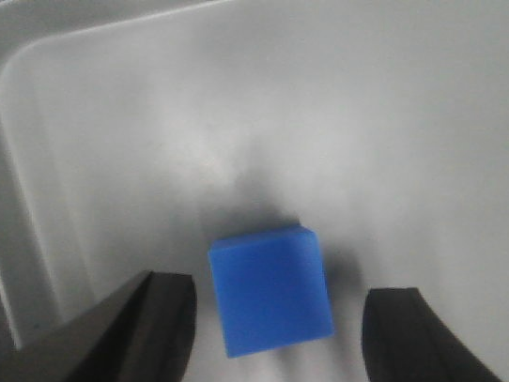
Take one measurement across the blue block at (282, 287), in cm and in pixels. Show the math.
Physical size ≈ 3.4 cm
Edges: (217, 300), (324, 280)
Apparent size = √((324 − 217)² + (300 − 280)²) = 109 px
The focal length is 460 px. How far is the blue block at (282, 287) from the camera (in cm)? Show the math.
Distance = focal length × physical size ÷ apparent size = 460 × 3.4 ÷ 109 = 14.3 cm
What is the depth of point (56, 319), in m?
0.179
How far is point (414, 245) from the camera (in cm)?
19.7
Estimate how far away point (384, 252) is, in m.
0.195
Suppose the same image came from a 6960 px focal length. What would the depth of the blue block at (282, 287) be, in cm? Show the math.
Distance = focal length × physical size ÷ apparent size = 6960 × 3.4 ÷ 109 = 217.1 cm
